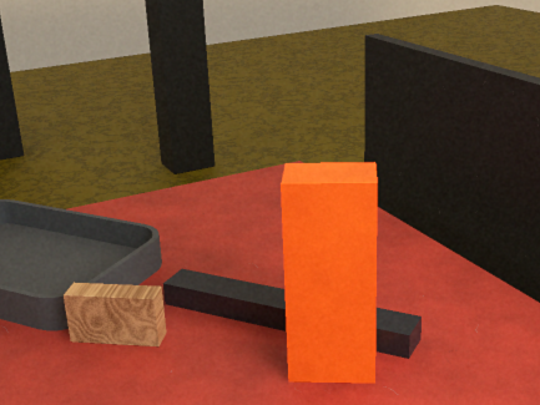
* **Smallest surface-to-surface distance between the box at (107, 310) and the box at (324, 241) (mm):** 114
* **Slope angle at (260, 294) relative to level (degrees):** 0
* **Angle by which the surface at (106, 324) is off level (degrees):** 90
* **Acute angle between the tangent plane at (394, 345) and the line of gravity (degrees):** 0
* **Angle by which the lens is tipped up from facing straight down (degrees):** 68
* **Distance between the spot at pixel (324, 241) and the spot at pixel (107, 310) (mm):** 213
